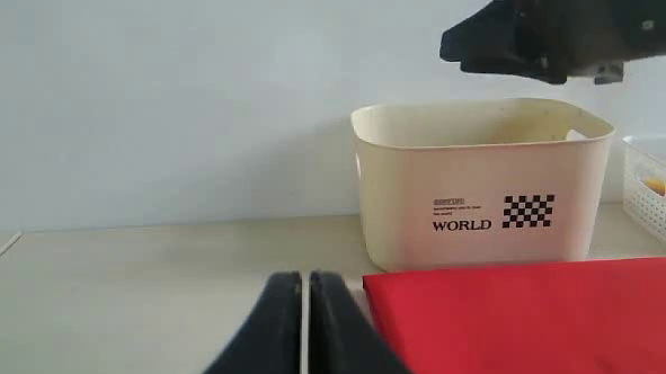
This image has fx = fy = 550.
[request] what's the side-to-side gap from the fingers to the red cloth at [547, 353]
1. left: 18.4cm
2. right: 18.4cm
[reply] 2
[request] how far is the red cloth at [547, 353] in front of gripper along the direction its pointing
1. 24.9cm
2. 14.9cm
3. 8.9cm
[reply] 1
